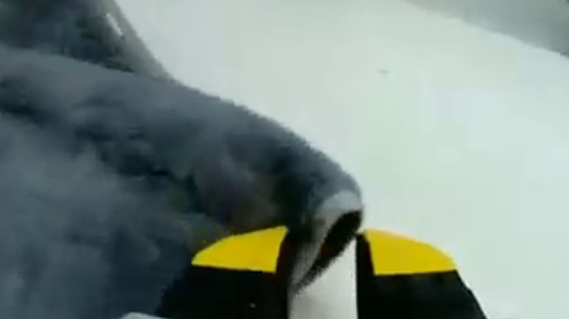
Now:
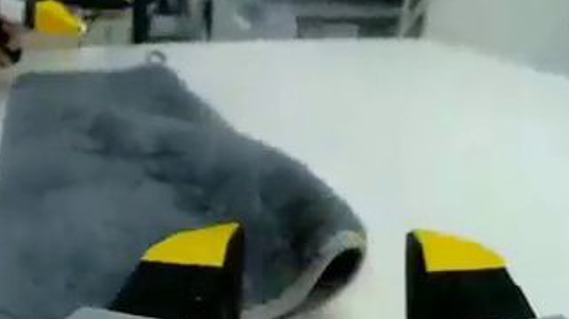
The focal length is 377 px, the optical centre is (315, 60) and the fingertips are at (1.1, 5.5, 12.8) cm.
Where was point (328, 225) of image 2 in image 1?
[321, 186]
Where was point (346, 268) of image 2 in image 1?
[343, 233]
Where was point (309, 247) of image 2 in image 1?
[304, 212]
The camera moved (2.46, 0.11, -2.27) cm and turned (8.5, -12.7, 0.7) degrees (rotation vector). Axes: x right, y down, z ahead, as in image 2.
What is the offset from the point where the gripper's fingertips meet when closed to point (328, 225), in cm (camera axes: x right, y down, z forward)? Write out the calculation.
In image 1: (321, 186)
Lens distortion: noticeable, but triangulation still works here
Without the rotation = (321, 186) rotated by (-8.5, 12.7, -0.7) degrees = (412, 257)
Disparity in x = 412 - 328 = 84 px
Pixels from centre = 412 - 315 = 97 px
Depth = (focal length · move right - pixels from centre · move ahead) / disparity = (377 · 2.46 - 97 · (-2.27)) / 84 = (927.42 - (-220.19)) / 84 = 1147.61 / 84 = 13.7 cm
Right of the camera ≈ 0.5 cm
Down from the camera ≈ 6.5 cm
From the fingertips = (right, down, depth) - fingertips = (0.5, 6.5, 13.7) - (1.1, 5.5, 12.8) = (-0.6, 1.0, 0.9) cm
Would closing now pinch that exact spot? maybe
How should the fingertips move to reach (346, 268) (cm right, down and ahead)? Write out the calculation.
In image 1: (343, 233)
Lens distortion: noticeable, but triangulation still works here
Without the rotation = (343, 233) rotated by (-8.5, 12.7, -0.7) degrees = (439, 316)
Disparity in x = 439 - 346 = 93 px
Pixels from centre = 439 - 315 = 124 px
Depth = (focal length · move right - pixels from centre · move ahead) / disparity = (377 · 2.46 - 124 · (-2.27)) / 93 = (927.42 - (-281.48)) / 93 = 1208.9 / 93 = 13.0 cm
Right of the camera ≈ 1.2 cm
Down from the camera ≈ 8.1 cm
From the fingertips = (right, down, depth) - fingertips = (1.2, 8.1, 13.0) - (1.1, 5.5, 12.8) = (0.1, 2.6, 0.2) cm
Would closing now pinch that exact spot? no
